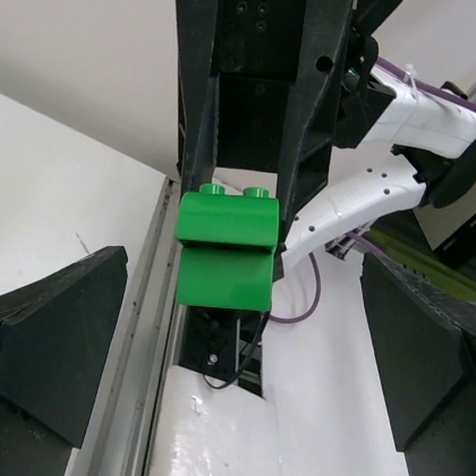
Prompt: In 3D, how far are the fingertips from the brick at pixel (223, 248) (millimeters)?
Response: Approximately 7 mm.

